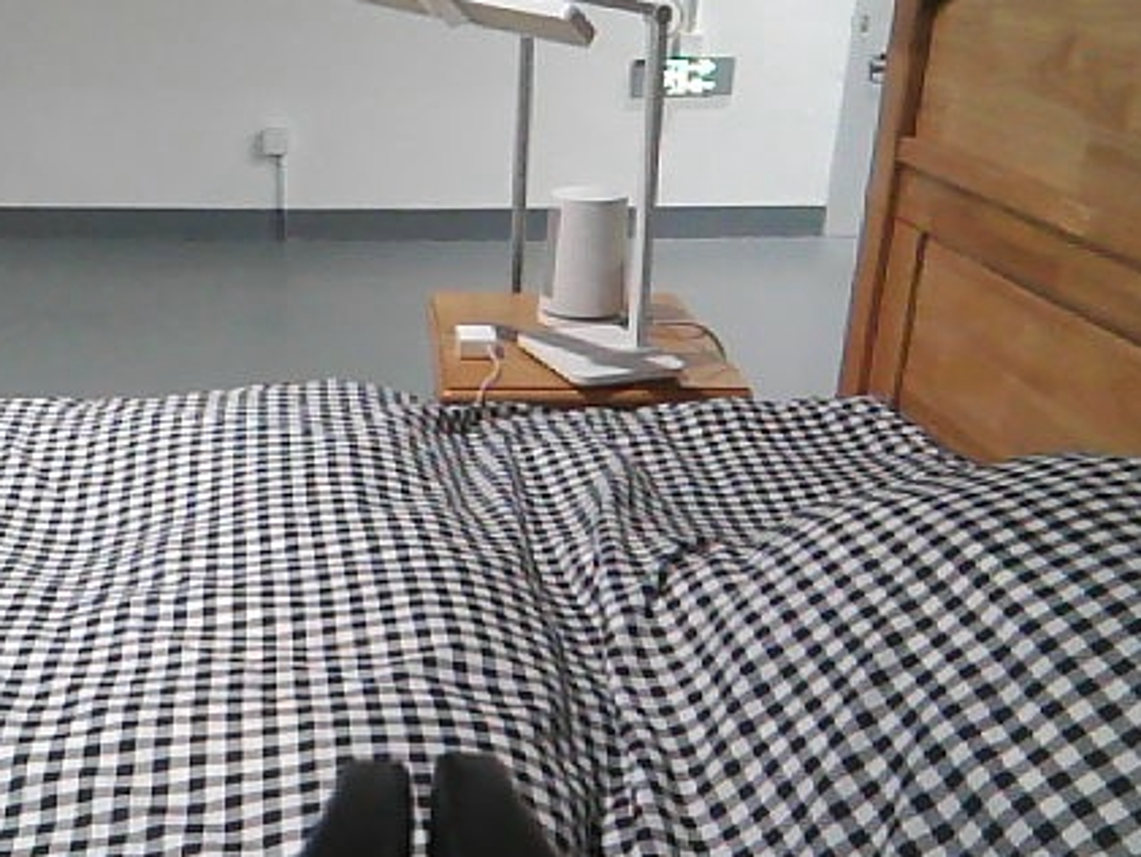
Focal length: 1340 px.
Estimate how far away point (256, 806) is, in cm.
74.3
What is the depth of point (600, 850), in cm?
79.9
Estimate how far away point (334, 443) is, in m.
1.243
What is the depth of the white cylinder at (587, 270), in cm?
183.6
